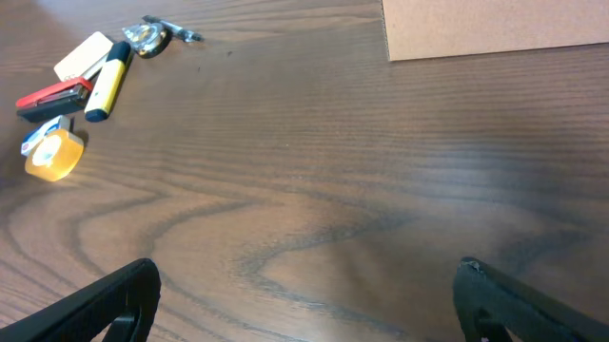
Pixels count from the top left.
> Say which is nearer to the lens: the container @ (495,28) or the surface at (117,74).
The container @ (495,28)
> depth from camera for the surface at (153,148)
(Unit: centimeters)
About 29.2 centimeters
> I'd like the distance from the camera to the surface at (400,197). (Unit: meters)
About 0.192 meters
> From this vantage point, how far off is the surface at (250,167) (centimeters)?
About 24.2 centimeters
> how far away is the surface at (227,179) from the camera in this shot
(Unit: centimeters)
About 24.4 centimeters
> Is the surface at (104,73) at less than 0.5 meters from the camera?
Yes
